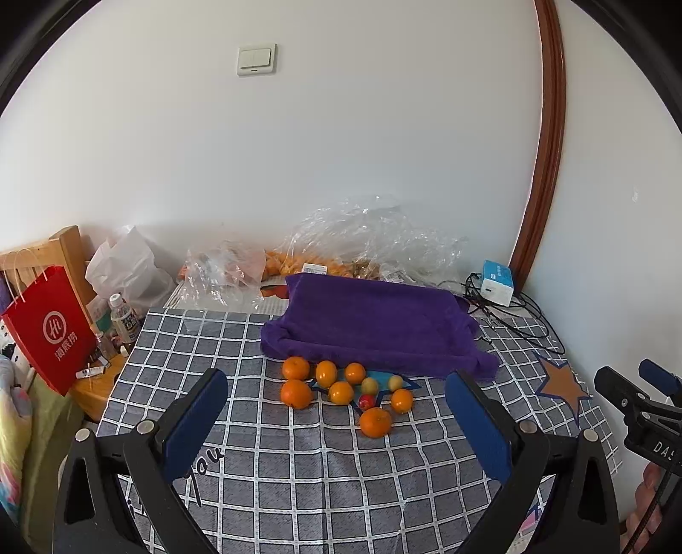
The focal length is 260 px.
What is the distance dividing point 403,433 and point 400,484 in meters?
0.075

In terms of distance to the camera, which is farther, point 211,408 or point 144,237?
point 144,237

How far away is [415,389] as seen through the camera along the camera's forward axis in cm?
37.5

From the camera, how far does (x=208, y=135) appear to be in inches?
19.13

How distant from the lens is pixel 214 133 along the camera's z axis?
48.6cm

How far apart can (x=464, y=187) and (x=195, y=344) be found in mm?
719

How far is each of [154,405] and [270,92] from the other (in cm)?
64.8

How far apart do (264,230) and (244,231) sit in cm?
5.4

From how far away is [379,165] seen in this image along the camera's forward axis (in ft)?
1.851

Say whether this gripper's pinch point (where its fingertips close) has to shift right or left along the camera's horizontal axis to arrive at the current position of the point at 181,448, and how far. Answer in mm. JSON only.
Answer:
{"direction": "left", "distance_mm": 50}

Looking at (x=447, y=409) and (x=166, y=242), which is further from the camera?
(x=166, y=242)

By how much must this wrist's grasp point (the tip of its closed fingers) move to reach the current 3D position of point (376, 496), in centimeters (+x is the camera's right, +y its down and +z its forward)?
(4.5, 19.4, 10.3)

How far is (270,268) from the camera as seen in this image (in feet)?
1.972

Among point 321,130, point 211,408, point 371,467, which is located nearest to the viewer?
point 211,408

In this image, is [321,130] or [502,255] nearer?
[321,130]

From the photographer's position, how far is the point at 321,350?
385 mm

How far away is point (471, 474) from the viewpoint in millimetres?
249

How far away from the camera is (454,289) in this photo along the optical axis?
0.615 metres

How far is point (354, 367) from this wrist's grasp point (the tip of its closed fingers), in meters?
0.253

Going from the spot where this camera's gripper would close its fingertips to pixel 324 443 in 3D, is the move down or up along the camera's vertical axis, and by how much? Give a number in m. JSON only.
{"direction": "down", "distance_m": 0.145}

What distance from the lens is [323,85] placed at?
44.9cm

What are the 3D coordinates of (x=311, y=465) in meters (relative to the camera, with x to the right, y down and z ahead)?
(-0.030, 0.200, 0.262)

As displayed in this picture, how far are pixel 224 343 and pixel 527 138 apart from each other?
921mm

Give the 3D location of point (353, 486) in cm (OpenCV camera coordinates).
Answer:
(1.9, 21.7, 24.1)

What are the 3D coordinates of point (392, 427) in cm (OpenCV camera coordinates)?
(7.5, 17.7, 31.7)

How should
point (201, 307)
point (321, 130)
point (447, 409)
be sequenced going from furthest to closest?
point (321, 130) > point (201, 307) > point (447, 409)

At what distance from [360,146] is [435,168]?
19.7cm
